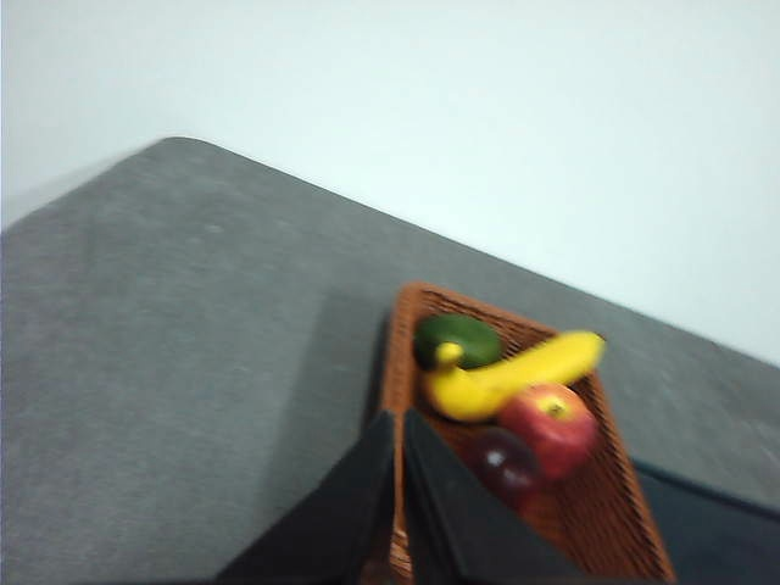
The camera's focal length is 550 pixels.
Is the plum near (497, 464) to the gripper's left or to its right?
My answer: right.
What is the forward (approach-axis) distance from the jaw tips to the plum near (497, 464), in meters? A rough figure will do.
Approx. 0.19 meters.
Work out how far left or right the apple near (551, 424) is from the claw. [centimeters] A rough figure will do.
From here, 11 centimeters right.
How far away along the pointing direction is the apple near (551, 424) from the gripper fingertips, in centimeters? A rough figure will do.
Around 24 centimeters forward.
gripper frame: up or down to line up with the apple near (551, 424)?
Move down.
